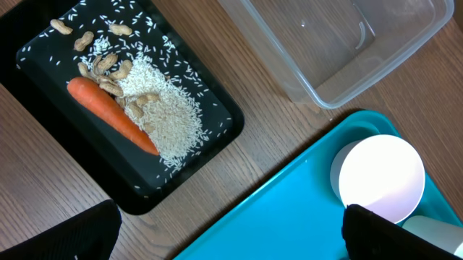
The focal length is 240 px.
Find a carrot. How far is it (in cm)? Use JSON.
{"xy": [90, 96], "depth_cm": 28.0}
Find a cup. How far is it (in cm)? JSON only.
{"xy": [377, 174], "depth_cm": 33.2}
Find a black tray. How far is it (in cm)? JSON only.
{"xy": [118, 165], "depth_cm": 31.0}
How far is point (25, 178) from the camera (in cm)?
30.3
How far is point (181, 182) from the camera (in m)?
0.31
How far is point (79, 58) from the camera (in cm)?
29.8
